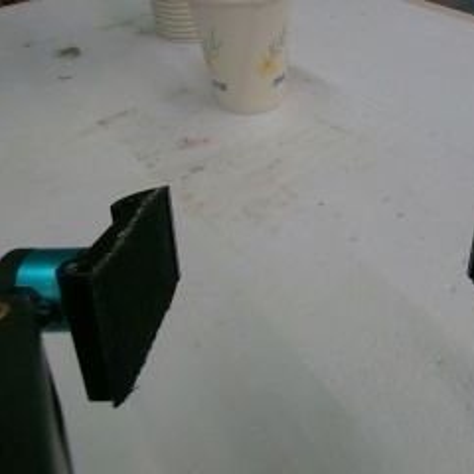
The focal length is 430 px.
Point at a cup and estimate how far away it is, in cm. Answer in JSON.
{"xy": [241, 24], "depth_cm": 26.4}
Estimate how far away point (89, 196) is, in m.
0.25
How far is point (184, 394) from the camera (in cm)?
16.9
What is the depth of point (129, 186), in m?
0.26
